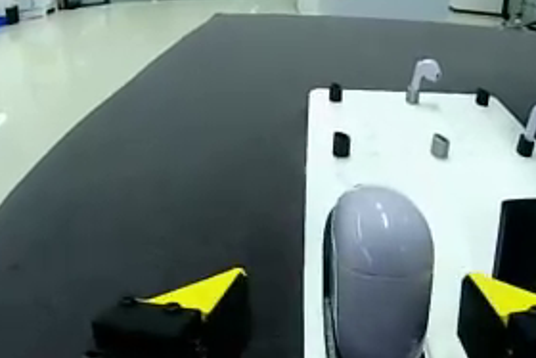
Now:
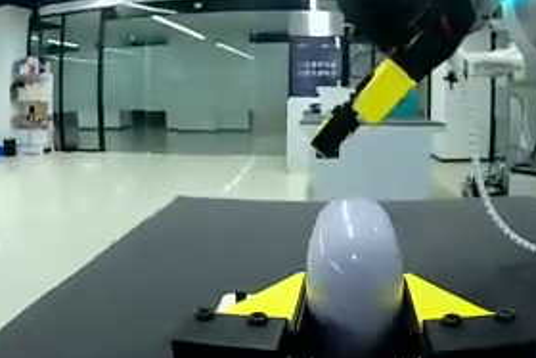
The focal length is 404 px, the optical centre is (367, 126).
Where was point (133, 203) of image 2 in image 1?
[141, 50]
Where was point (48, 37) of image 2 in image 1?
out of view
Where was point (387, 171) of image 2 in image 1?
[408, 9]
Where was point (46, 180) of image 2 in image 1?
[50, 43]
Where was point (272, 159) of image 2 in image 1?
[281, 0]
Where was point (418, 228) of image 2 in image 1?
[481, 48]
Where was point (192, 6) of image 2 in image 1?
out of view
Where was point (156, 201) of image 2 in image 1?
[164, 46]
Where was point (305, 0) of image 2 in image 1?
out of view
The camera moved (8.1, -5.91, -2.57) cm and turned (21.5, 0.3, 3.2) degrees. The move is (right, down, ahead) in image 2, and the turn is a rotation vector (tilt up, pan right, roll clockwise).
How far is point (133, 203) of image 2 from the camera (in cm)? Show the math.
In image 1: (141, 50)
Lens distortion: too large to triangulate
Depth by eye ≈ 271.0 cm
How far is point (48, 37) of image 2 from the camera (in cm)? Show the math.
In image 1: out of view, so can't triangulate
Depth by eye ≈ 456.3 cm
